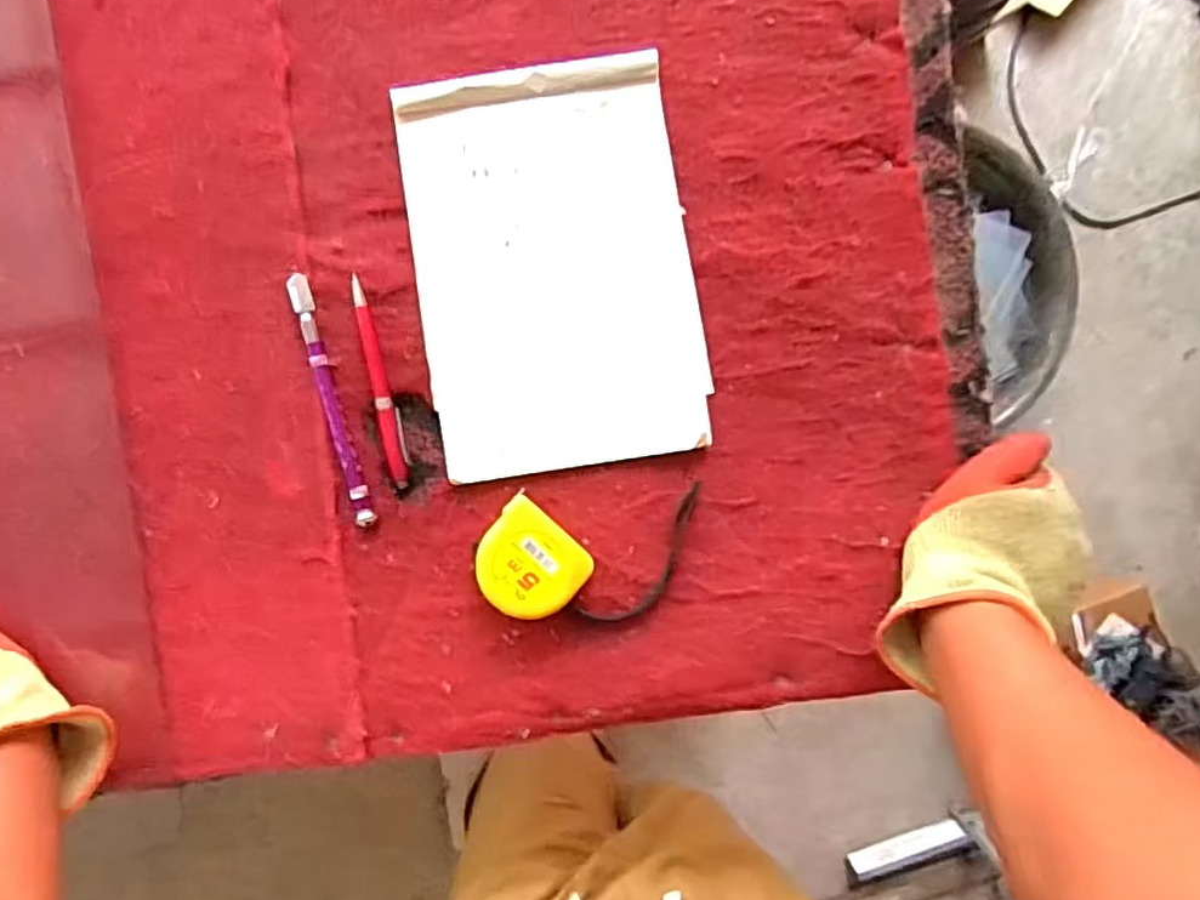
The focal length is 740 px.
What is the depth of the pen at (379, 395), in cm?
48.5
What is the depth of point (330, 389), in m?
0.475
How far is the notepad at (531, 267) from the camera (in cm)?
49.4
